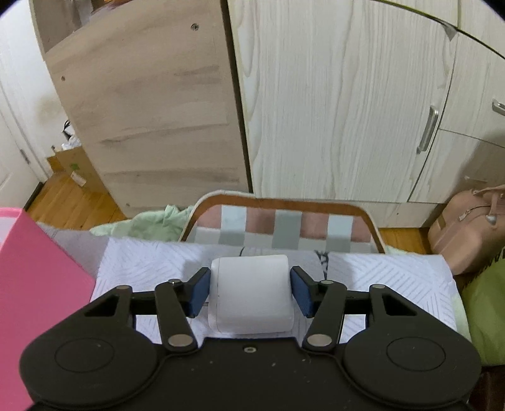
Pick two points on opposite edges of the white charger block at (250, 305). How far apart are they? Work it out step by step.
Real span ≈ 4.6 cm
Edge pixels: (248, 256), (252, 333)
Span in pixels = √((252 - 248)² + (333 - 256)²) = 77 px
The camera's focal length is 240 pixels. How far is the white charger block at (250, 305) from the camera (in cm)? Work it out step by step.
Distance = focal length · real span / span in pixels = 240 · 4.6 / 77 = 14.3 cm
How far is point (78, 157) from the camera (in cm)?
66.4
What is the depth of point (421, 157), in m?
0.40
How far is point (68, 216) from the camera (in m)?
0.81
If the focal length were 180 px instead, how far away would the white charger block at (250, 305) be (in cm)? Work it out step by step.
Distance = focal length · real span / span in pixels = 180 · 4.6 / 77 = 10.8 cm
